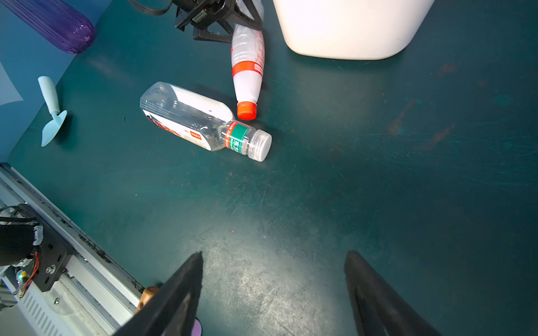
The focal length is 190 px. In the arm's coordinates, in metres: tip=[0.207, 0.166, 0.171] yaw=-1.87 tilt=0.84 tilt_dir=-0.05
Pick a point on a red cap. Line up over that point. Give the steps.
Red cap: at (247, 107)
Where the gripper would land: (300, 241)
Gap right in the picture ≈ -0.069 m
Gap up in the picture ≈ 0.180 m
Picture right, in the arm's axes = (cos(yaw), sin(yaw)) = (cos(-1.87), sin(-1.87)) = (-0.295, -0.956)
Picture up, in the arm's axes = (-sin(yaw), cos(yaw)) = (0.956, -0.295)
Move = gap right * picture right + gap up * picture up = -0.069 * (-0.295, -0.956) + 0.180 * (0.956, -0.295) = (0.192, 0.013) m
Target = tip + move = (0.207, 0.166) + (0.192, 0.013) = (0.399, 0.179) m
Length of the move = sqrt(0.192^2 + 0.013^2) = 0.192 m
Lined up already (within 0.02 m)? 0.192 >= 0.02, so no
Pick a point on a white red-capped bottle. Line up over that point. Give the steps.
White red-capped bottle: at (247, 39)
Where the gripper would land: (300, 241)
Gap right in the picture ≈ -0.062 m
Gap up in the picture ≈ 0.279 m
Picture right, in the arm's axes = (cos(yaw), sin(yaw)) = (cos(-1.87), sin(-1.87)) = (-0.295, -0.956)
Picture up, in the arm's axes = (-sin(yaw), cos(yaw)) = (0.956, -0.295)
Move = gap right * picture right + gap up * picture up = -0.062 * (-0.295, -0.956) + 0.279 * (0.956, -0.295) = (0.285, -0.023) m
Target = tip + move = (0.207, 0.166) + (0.285, -0.023) = (0.492, 0.143) m
Length of the move = sqrt(0.285^2 + (-0.023)^2) = 0.286 m
Lined up already (within 0.02 m)? 0.286 >= 0.02, so no
